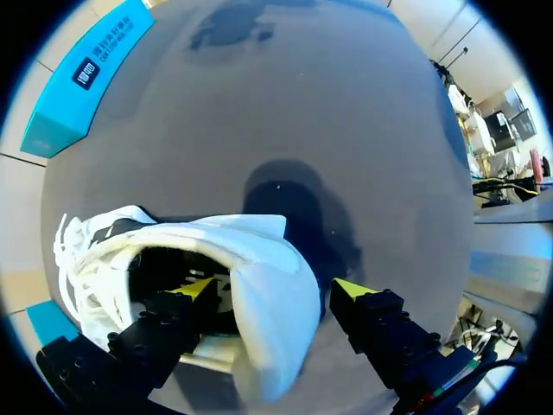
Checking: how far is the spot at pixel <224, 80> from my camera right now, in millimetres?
164

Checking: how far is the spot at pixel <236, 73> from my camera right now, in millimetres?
165

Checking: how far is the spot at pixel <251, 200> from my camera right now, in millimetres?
157

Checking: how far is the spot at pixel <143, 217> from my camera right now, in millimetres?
149

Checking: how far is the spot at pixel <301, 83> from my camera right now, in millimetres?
163

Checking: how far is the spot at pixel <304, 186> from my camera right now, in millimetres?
157

